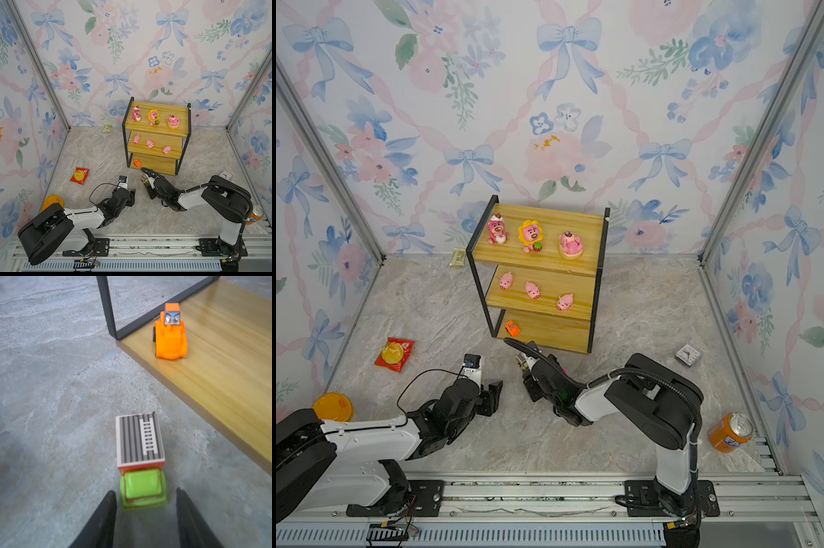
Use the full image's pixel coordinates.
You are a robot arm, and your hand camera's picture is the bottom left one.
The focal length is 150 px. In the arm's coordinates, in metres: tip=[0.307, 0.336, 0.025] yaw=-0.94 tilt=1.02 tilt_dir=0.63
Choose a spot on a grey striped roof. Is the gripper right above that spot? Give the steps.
Grey striped roof: pixel (140, 459)
Where the gripper would land: (144, 498)
Error right in the picture ≈ -0.002 m
Error up in the picture ≈ 0.015 m
Picture right, in the arm's axes = (cos(yaw), sin(yaw)) = (cos(-0.94), sin(-0.94)) = (0.590, -0.808)
Picture up, in the arm's axes = (-sin(yaw), cos(yaw)) = (0.808, 0.590)
Move = error right × picture right + error up × picture up = -0.002 × (0.590, -0.808) + 0.015 × (0.808, 0.590) = (0.011, 0.010) m
Goal = tip + move = (0.307, 0.336) + (0.011, 0.010) = (0.318, 0.346) m
Distance to move = √(0.011² + 0.010²) = 0.015 m
Lined up (within 0.02 m)? 0.015 < 0.02, so yes
